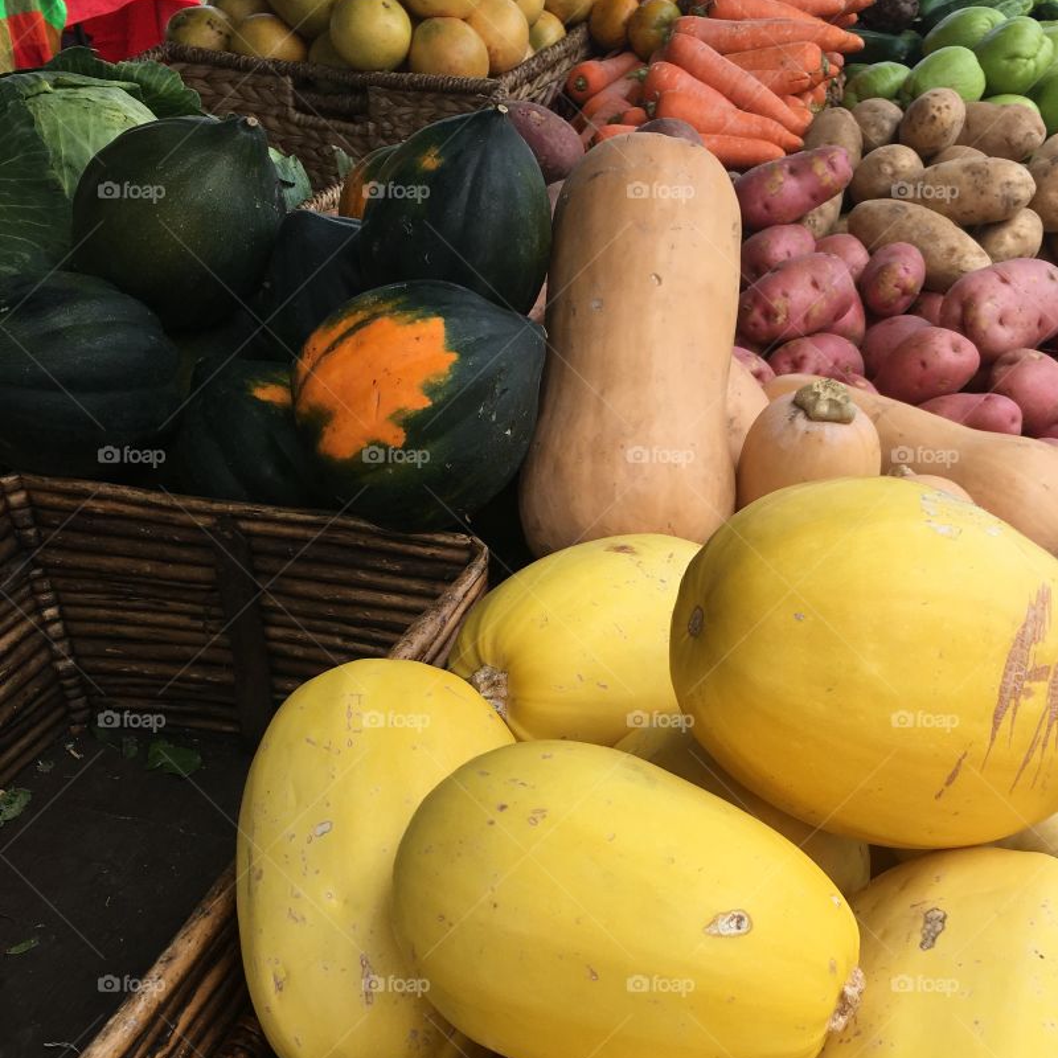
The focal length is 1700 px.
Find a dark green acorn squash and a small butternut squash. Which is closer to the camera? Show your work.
Dark green acorn squash: pixel (418, 401), depth ≈ 95.3 cm
Small butternut squash: pixel (635, 348), depth ≈ 107.1 cm
Compare the depths: 95.3 < 107.1
Closer to the camera: dark green acorn squash
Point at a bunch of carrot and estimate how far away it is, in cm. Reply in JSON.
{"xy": [732, 68], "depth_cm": 166.6}
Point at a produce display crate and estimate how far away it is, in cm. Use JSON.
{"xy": [356, 97], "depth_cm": 165.0}
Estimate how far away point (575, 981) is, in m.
0.70
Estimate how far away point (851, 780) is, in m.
0.75
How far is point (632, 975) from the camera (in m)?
0.70
